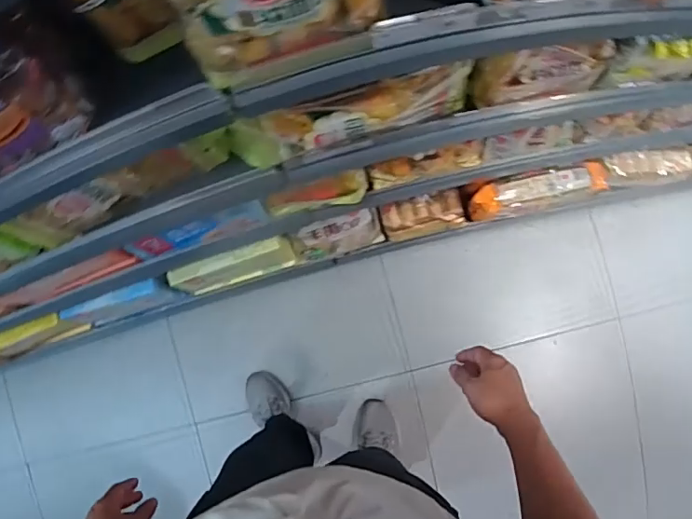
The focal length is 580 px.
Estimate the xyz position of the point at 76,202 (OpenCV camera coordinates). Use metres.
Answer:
(-0.354, -0.091, 0.715)

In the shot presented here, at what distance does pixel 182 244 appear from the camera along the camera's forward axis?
1.064 m

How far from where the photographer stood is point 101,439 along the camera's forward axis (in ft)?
4.802

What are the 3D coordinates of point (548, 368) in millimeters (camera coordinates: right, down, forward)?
(555, 259, 1470)

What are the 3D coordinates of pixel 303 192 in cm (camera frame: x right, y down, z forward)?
(-7.3, -11.9, 102.5)

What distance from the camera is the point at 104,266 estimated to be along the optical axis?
103.2 cm

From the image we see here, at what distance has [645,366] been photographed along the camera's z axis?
139.5cm

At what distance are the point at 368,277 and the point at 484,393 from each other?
0.814m

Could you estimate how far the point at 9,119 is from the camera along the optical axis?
1.502 feet

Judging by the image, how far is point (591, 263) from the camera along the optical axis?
1446mm

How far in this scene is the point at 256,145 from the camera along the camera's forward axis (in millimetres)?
744

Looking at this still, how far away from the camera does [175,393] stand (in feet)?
4.841

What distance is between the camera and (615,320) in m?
1.433

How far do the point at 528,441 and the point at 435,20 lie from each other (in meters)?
0.420
